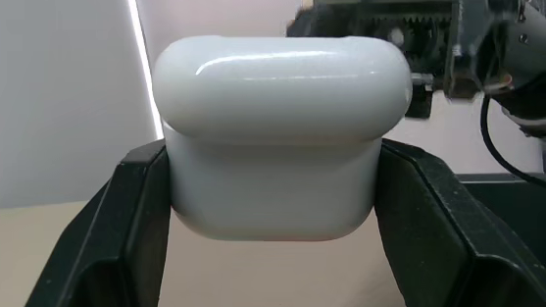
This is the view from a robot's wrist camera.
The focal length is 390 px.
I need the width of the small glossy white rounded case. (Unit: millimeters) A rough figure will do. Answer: 46
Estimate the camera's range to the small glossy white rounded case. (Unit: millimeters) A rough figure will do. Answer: 74
